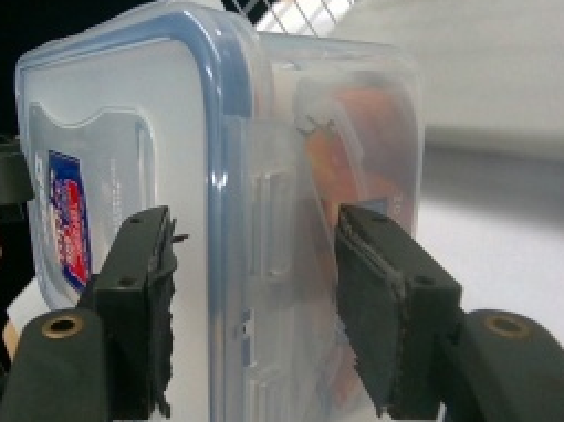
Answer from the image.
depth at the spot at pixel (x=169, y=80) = 10.2 centimeters
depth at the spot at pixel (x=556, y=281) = 22.6 centimeters
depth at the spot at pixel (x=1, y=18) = 95.0 centimeters
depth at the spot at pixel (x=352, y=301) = 9.6 centimeters
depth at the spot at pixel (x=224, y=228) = 8.4 centimeters
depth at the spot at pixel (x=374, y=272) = 8.6 centimeters
